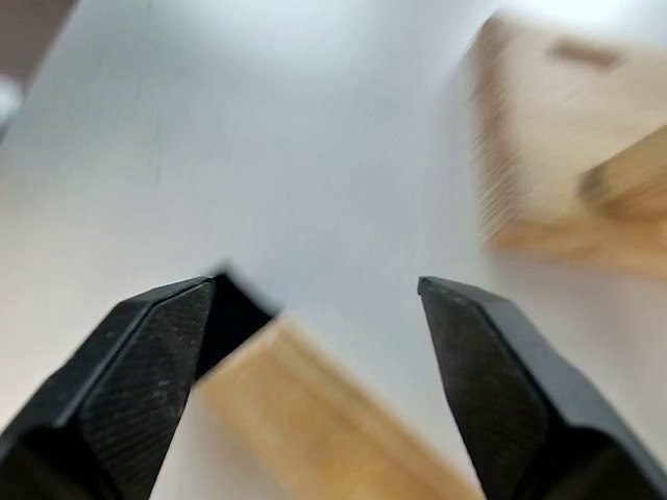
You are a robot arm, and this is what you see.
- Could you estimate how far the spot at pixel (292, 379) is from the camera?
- 11.4 centimetres
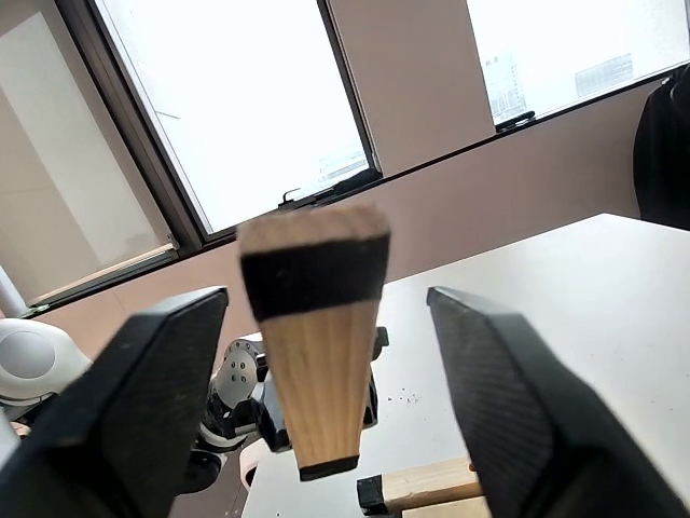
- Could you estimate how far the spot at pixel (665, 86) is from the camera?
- 103.0 centimetres
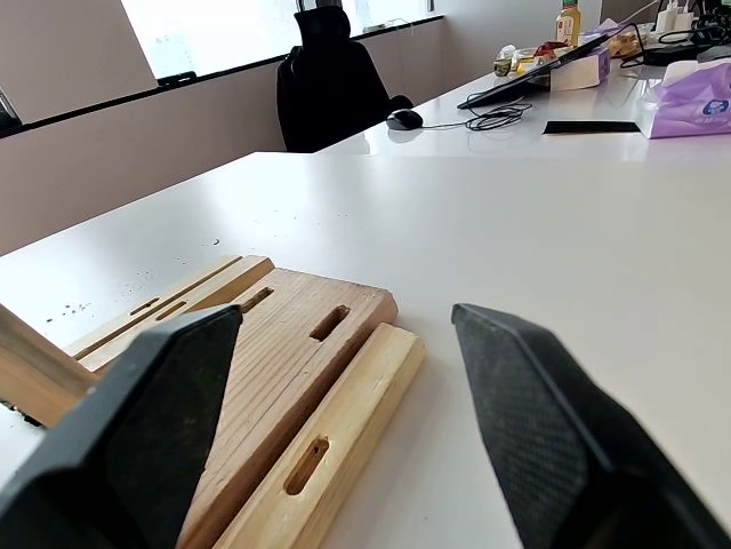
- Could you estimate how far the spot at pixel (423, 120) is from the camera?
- 84.7 centimetres
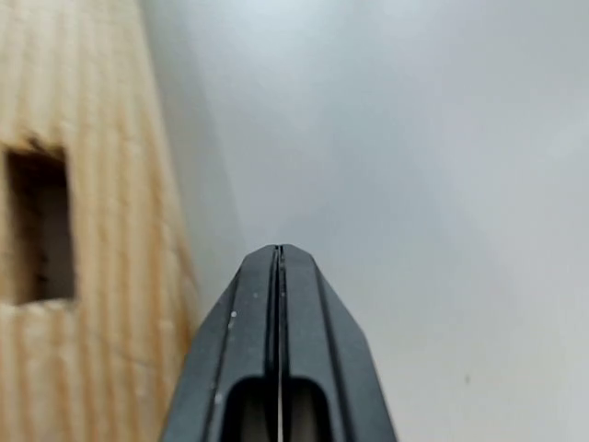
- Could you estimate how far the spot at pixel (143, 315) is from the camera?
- 7.8 centimetres
